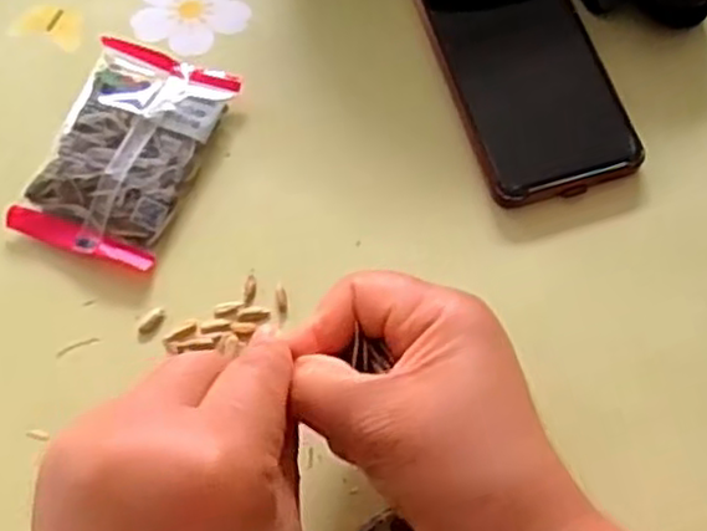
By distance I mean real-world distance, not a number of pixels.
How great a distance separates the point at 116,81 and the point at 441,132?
0.505 feet

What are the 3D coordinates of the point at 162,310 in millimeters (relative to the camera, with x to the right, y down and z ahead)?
(-81, 19, 367)

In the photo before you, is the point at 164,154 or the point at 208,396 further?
the point at 164,154

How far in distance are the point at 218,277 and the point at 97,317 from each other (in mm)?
53

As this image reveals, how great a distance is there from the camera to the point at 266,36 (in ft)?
1.392

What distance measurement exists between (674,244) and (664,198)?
2.3cm

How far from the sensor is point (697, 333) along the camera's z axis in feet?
1.199

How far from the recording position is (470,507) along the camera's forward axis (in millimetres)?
254

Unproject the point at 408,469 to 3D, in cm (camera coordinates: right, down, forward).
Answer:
(1.7, 6.3, 26.0)

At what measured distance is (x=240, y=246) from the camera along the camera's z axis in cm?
37.7

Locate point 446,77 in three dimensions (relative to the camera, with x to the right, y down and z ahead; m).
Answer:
(0.046, -0.092, 0.401)

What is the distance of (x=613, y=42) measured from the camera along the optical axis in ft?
1.359

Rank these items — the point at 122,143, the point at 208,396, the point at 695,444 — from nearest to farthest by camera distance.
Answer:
the point at 208,396 → the point at 695,444 → the point at 122,143

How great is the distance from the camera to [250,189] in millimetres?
388

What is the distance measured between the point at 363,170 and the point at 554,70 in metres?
0.107

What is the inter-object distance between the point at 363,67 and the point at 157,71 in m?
0.098

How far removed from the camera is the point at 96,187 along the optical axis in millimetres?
379

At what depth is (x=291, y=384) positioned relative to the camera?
10.79 inches

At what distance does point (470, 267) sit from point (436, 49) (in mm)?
117

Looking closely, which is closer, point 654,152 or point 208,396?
point 208,396

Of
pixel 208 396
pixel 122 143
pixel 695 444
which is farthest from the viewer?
pixel 122 143

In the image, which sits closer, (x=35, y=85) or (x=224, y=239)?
(x=224, y=239)

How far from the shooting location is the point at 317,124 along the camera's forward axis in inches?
15.73
